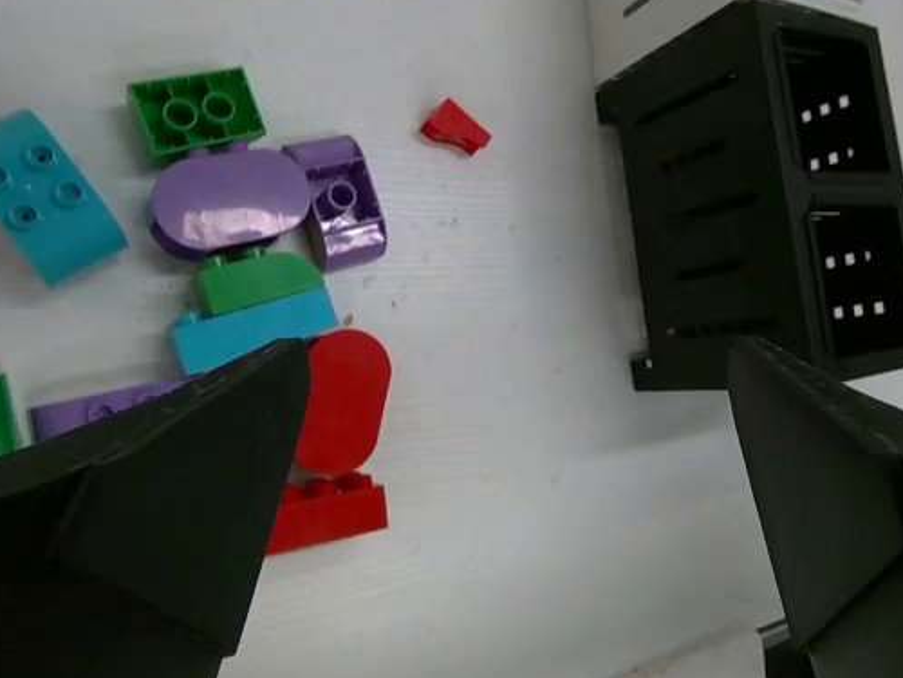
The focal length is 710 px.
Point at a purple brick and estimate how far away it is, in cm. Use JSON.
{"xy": [345, 225], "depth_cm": 33.3}
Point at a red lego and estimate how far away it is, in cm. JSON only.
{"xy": [450, 125], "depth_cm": 37.3}
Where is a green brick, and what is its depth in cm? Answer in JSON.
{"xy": [201, 111], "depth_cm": 30.2}
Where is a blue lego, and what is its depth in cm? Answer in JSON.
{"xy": [17, 167], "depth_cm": 24.8}
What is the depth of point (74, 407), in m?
0.26
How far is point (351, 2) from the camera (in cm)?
36.8
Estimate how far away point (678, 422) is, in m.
0.44
